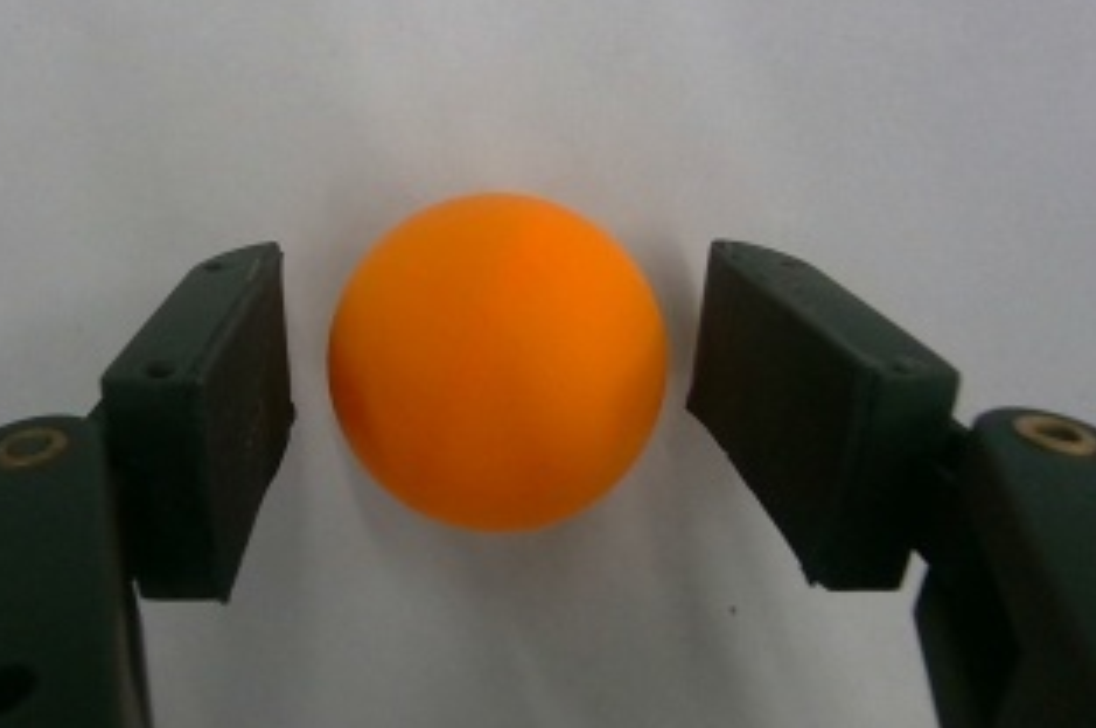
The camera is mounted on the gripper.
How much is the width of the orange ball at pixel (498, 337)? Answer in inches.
1.4 inches
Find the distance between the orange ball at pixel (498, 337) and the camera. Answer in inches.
3.2 inches
